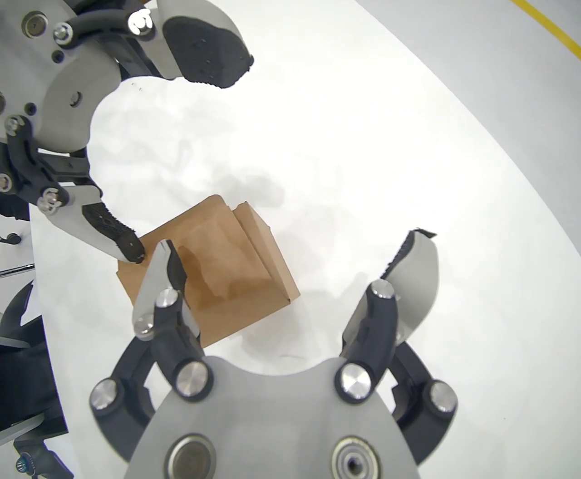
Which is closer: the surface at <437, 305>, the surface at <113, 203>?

The surface at <437, 305>.

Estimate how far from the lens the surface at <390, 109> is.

Roughly 248 millimetres.

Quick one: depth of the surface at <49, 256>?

Roughly 303 millimetres.

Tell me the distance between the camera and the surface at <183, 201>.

Roughly 276 millimetres.

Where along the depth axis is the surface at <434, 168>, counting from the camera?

Roughly 223 millimetres.

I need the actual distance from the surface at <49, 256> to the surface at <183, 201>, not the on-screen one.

Roughly 224 millimetres.

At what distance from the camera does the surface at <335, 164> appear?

Roughly 247 millimetres.

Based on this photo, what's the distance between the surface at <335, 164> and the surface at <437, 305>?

Roughly 176 millimetres.

